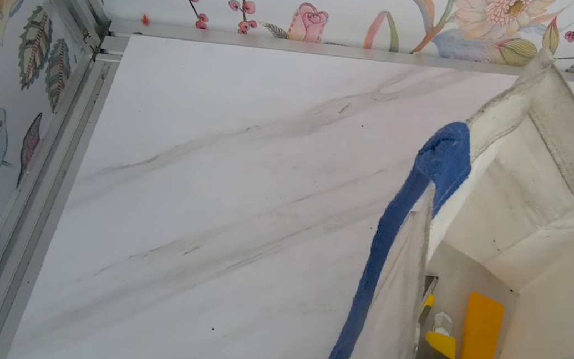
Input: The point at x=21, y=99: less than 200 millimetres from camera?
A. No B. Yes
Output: A. No
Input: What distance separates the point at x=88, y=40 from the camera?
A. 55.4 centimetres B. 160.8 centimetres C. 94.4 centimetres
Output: A. 55.4 centimetres
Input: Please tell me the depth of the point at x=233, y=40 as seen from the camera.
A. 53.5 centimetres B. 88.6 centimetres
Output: A. 53.5 centimetres
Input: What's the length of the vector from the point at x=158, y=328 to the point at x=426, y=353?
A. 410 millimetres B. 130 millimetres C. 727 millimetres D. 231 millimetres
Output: D. 231 millimetres
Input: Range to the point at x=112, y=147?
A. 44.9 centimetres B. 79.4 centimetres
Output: A. 44.9 centimetres
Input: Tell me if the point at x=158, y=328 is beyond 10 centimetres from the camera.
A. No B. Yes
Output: B. Yes
